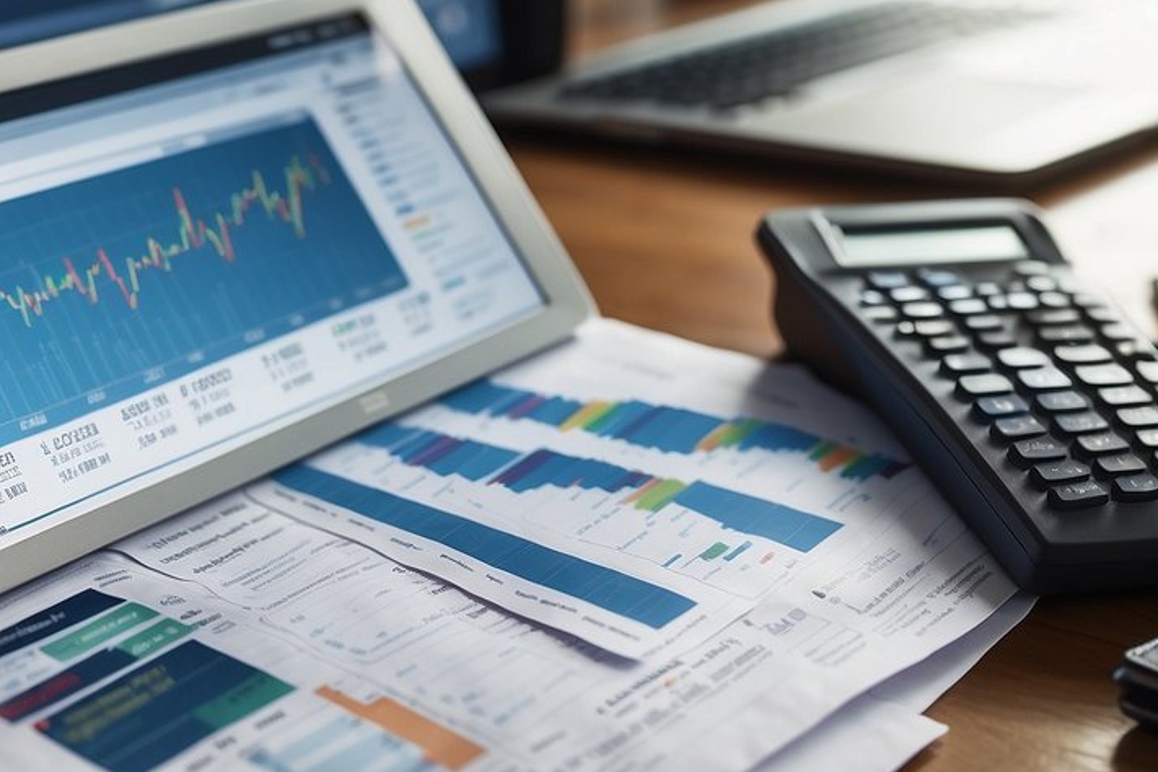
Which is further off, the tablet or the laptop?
The laptop.

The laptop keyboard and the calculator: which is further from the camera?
The laptop keyboard.

